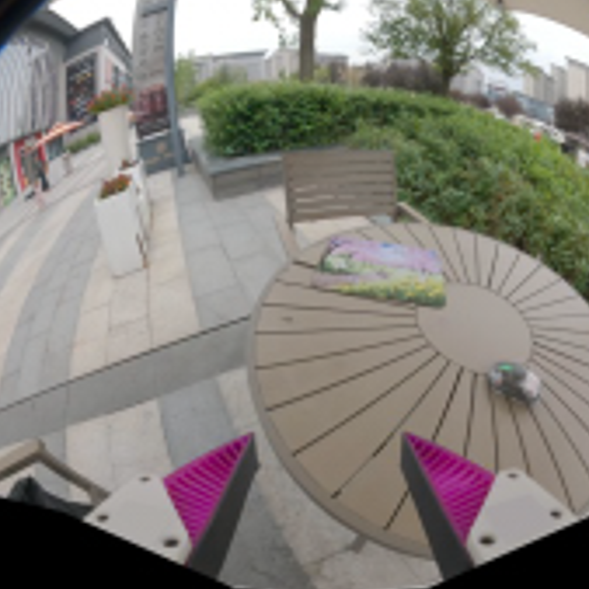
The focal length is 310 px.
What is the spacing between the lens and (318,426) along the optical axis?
378mm

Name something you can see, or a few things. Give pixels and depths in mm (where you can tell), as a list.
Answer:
- small grey mouse (521, 381): 360 mm
- green hedge (465, 151)
- white planter box (123, 221): 2002 mm
- pale rectangular mat (385, 270): 649 mm
- paved terrace (81, 284): 2150 mm
- wooden chair (339, 186): 1229 mm

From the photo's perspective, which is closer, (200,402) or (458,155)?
(200,402)

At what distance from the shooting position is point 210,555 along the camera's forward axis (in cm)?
6.7

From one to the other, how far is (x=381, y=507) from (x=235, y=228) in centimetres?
255.9

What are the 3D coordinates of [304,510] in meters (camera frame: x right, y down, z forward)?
(0.016, 0.821, 0.956)

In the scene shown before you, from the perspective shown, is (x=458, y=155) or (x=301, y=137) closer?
(x=458, y=155)

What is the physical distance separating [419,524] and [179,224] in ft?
9.86

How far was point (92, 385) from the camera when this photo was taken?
139.1 cm

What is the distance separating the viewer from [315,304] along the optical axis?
0.57 meters

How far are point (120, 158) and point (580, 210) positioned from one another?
6011mm

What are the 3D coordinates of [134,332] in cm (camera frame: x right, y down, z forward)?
(-99.2, 20.9, 167.8)

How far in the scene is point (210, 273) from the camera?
209.2 centimetres

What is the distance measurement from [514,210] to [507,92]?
199.37 inches

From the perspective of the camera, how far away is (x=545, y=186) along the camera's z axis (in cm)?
174.0

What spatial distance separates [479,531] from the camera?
2.14 inches

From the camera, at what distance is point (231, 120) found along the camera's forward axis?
119.24 inches

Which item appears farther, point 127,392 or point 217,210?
point 217,210
